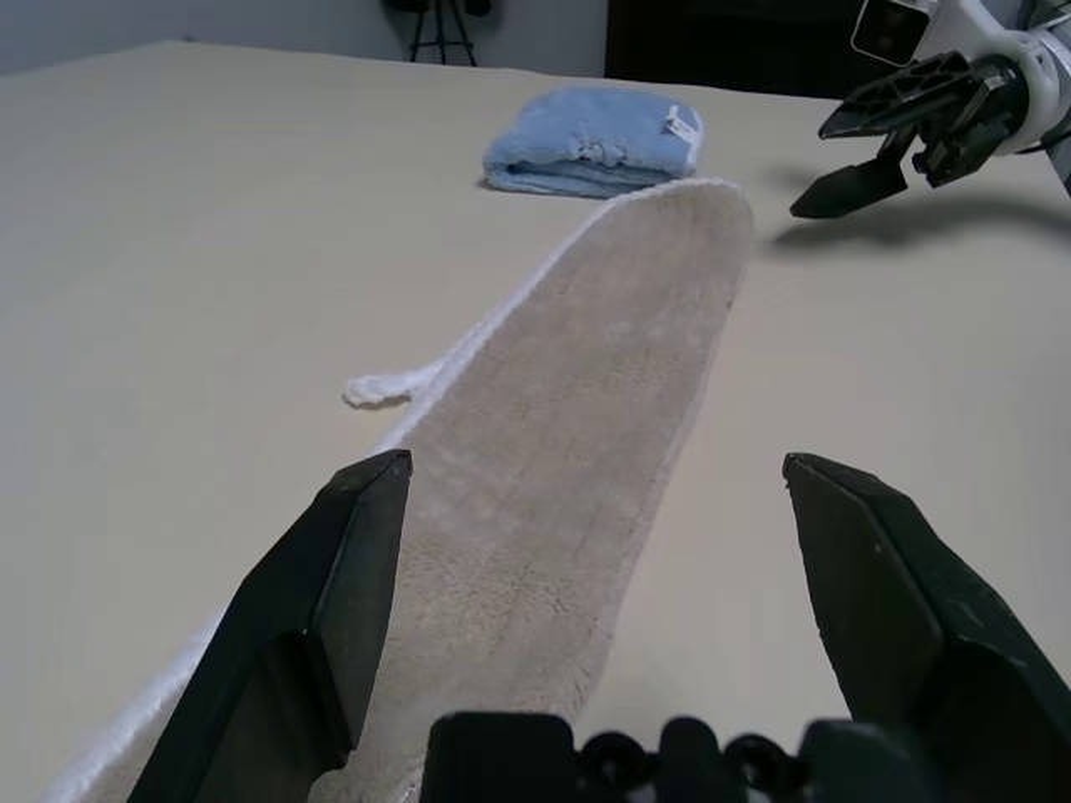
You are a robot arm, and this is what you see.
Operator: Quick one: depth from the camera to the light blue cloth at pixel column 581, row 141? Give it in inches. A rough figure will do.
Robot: It's 19 inches away.
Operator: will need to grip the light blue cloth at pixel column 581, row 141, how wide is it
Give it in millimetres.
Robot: 150 millimetres, roughly.
